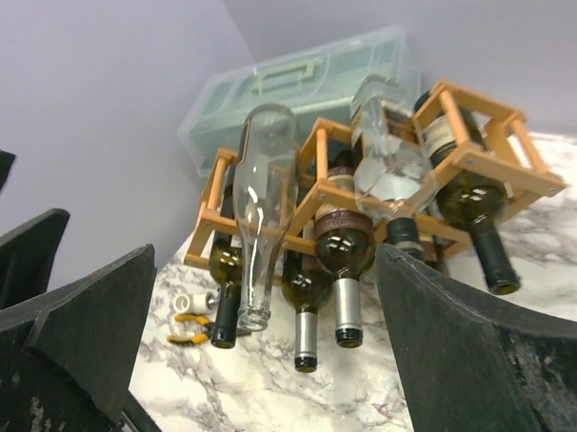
The along-axis distance from the fingertips to the rack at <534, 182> works out to 7.1 inches.
The along-axis distance from the fingertips to the black cap at <349, 337> works out to 2.4 inches.
The along-axis distance from the fingertips to the wine bottle at <308, 284> works out to 6.4 inches.
